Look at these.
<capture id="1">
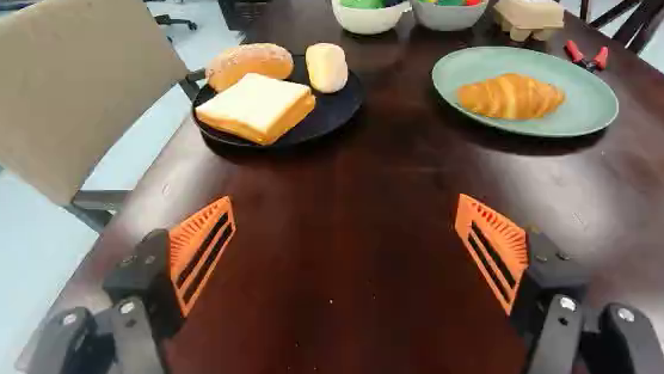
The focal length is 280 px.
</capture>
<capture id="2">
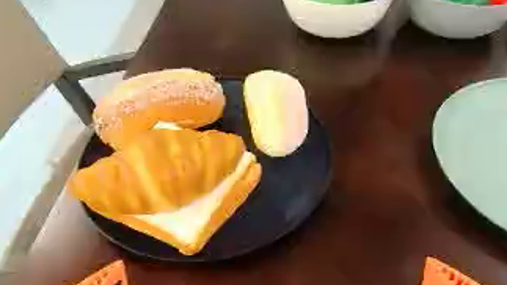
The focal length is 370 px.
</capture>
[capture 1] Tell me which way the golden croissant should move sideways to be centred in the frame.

left

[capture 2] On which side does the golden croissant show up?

left

